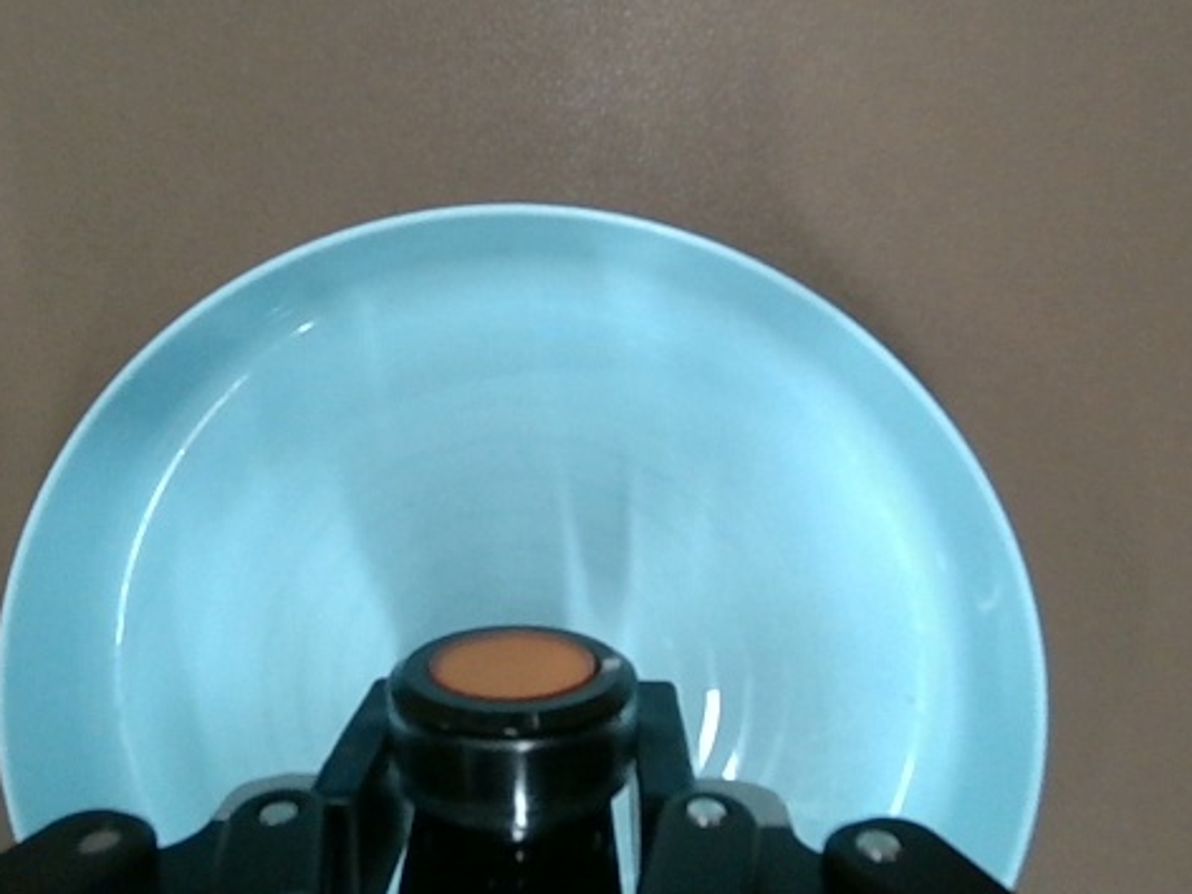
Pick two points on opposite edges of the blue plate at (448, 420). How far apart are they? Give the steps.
Actual size: about 16.9 cm
Edges: (32, 509), (1019, 554)
Size in the image = sqrt((1019 - 32)^2 + (554 - 509)^2) = 988 px
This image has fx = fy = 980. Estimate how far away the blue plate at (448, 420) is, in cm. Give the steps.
Distance = focal length * actual size / size in the image = 980 * 16.9 / 988 = 16.8 cm
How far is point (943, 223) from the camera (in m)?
0.177
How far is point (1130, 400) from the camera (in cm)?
18.2
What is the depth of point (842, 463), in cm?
17.6
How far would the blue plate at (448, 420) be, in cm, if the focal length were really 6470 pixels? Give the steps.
Distance = focal length * actual size / size in the image = 6470 * 16.9 / 988 = 110.7 cm
